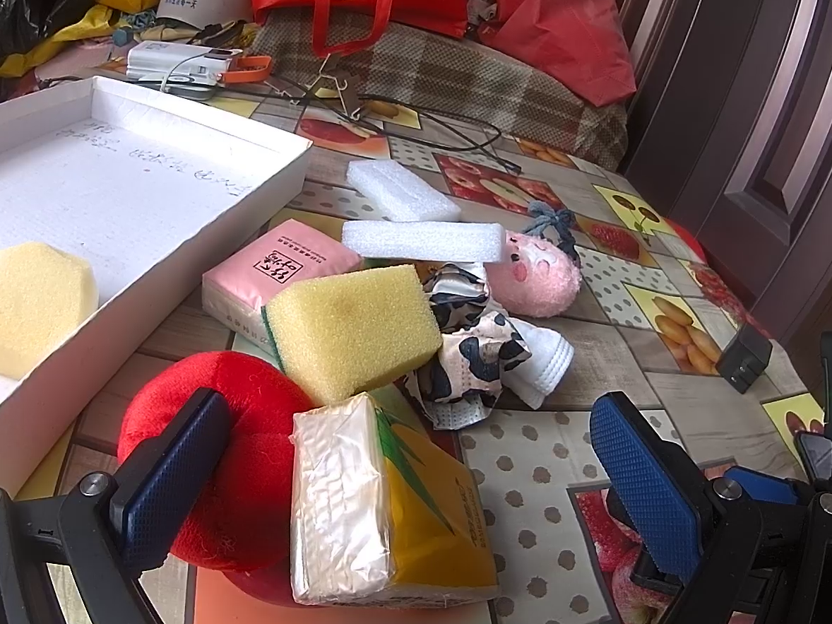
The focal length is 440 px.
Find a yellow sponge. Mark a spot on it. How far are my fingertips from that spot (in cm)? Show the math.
Where the fingertips would meet: pixel (409, 390), depth ≈ 13.1 cm
Yellow sponge: pixel (356, 329), depth ≈ 14.6 cm
Ahead = object depth − fingertip depth = 14.6 − 13.1 = 1.5 cm
Right of the fingertips ≈ -1.8 cm
Down from the fingertips ≈ -1.7 cm
Distance = √(ahead² + right² + down²) = √(1.5² + (-1.8)² + (-1.7)²) = 2.9 cm
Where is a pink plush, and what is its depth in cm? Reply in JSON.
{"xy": [539, 274], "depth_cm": 25.9}
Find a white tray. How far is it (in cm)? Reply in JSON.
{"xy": [246, 209], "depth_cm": 22.3}
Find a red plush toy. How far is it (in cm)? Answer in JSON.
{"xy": [259, 462], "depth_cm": 10.4}
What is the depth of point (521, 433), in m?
0.20
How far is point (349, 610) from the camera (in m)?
0.11
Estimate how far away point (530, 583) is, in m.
0.13
